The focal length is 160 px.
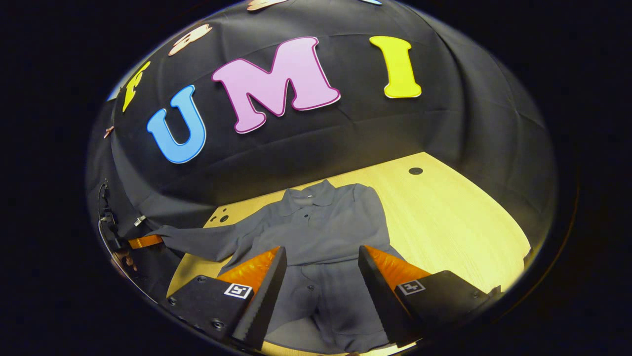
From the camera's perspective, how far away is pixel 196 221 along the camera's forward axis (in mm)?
681

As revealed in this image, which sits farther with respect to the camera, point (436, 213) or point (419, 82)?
point (419, 82)

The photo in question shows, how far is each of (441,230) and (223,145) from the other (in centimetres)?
69.8

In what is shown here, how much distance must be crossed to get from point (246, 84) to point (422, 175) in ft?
2.126

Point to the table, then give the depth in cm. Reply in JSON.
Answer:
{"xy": [444, 212], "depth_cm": 28.3}

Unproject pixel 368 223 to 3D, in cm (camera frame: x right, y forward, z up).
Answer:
(11.9, 34.4, -10.8)

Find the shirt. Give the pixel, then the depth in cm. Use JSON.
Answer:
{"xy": [321, 222], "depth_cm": 42.2}

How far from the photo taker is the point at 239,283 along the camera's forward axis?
2.99 inches

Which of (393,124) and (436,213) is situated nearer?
(436,213)

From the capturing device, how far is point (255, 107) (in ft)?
1.349

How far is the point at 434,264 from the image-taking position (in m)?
0.191

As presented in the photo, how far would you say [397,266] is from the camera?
0.095 m

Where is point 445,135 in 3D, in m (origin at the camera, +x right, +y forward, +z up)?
(0.580, 0.507, 0.240)

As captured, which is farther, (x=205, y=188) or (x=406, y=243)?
(x=205, y=188)

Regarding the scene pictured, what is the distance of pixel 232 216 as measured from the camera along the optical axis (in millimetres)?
601

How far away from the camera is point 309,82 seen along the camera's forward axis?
38.2 cm

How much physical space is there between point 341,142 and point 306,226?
0.342 m

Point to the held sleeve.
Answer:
(197,240)

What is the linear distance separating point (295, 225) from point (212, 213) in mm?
572

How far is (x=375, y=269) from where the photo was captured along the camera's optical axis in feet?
0.319
